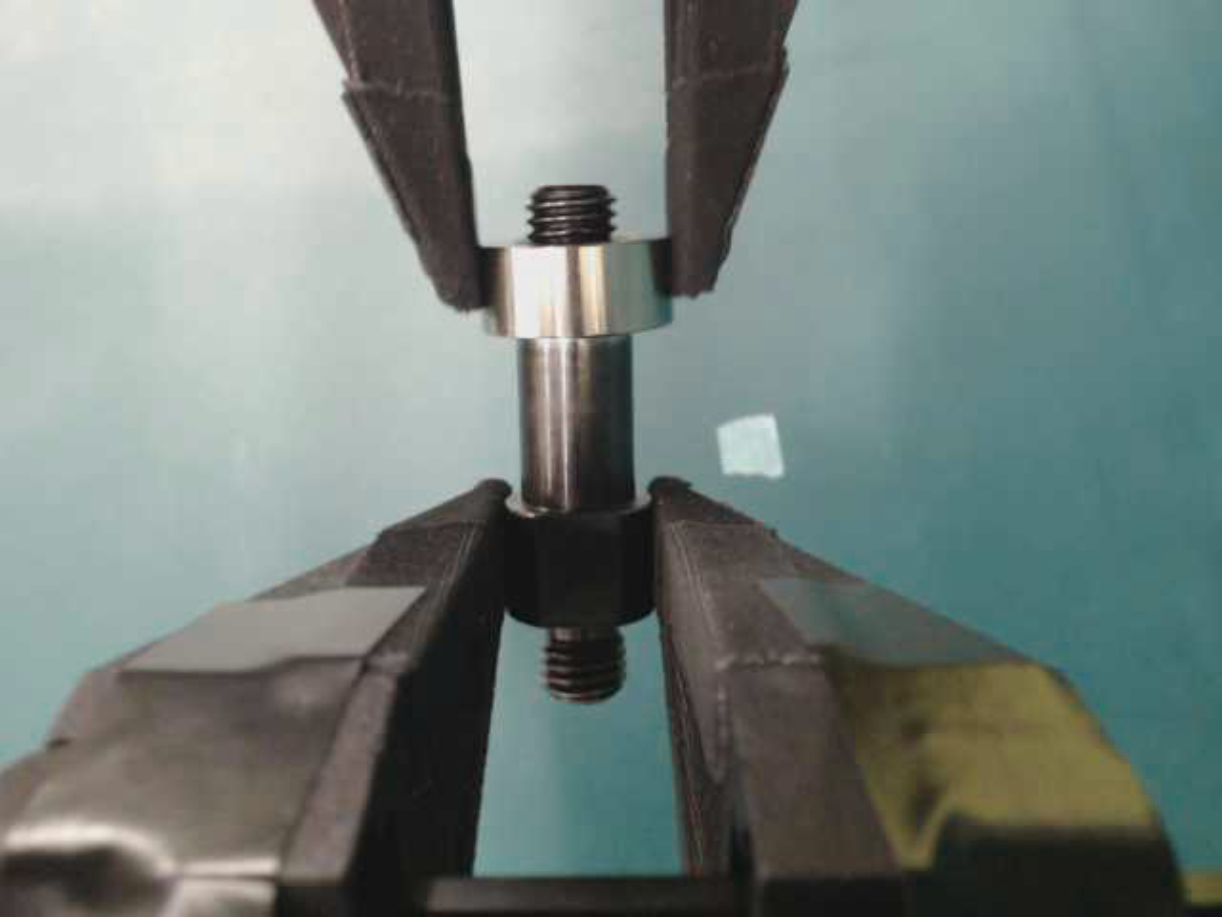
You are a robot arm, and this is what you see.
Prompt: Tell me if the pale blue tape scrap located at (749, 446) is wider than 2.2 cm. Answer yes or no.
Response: No.

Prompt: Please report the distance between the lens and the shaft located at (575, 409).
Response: 15 cm.

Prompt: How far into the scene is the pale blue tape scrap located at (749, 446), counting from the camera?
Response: 24 cm.

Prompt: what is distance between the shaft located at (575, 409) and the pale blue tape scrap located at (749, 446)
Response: 9 cm.

